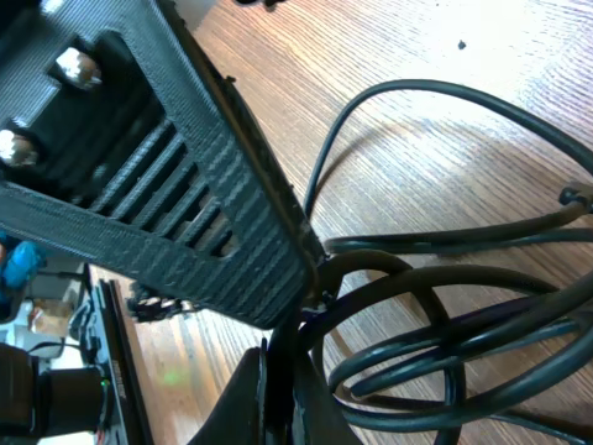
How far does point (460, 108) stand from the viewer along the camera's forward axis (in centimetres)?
22.6

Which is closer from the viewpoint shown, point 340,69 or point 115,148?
point 115,148

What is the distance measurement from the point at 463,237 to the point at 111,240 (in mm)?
170

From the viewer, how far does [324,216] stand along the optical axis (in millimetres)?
282

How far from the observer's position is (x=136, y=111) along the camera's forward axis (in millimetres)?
80

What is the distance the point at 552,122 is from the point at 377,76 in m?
0.12

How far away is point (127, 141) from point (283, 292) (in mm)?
45

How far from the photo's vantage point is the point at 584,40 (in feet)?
0.62

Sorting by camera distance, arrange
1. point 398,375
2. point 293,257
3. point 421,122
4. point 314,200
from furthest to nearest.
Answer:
point 314,200, point 421,122, point 398,375, point 293,257

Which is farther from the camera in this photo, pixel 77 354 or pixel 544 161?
pixel 77 354

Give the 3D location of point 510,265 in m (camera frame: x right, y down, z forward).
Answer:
(0.102, 0.020, 0.194)

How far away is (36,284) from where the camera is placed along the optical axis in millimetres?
2318

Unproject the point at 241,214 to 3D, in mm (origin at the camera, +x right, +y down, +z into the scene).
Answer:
(-11, -2, 76)

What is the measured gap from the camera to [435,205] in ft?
0.74

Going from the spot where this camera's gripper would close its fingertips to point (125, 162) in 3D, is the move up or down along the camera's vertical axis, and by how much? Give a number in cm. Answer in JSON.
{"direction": "up", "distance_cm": 4.7}

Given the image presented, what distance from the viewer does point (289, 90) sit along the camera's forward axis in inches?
13.06

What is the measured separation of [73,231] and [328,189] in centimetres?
21.5

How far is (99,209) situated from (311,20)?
0.978 ft

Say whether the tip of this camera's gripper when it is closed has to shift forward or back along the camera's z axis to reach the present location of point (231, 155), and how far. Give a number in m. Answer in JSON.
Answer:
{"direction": "back", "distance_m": 0.017}

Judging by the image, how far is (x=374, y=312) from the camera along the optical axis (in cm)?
24.1

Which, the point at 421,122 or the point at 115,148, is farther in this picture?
the point at 421,122

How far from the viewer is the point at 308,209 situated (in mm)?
291

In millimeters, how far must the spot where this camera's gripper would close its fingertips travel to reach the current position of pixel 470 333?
51

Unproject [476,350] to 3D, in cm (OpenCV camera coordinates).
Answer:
(4.6, 3.3, 10.5)

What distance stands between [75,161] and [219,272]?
3.9cm

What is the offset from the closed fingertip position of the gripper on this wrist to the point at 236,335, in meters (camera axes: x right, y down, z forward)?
(-0.045, 0.057, 0.230)

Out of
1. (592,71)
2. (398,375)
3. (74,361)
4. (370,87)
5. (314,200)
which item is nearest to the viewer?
(398,375)
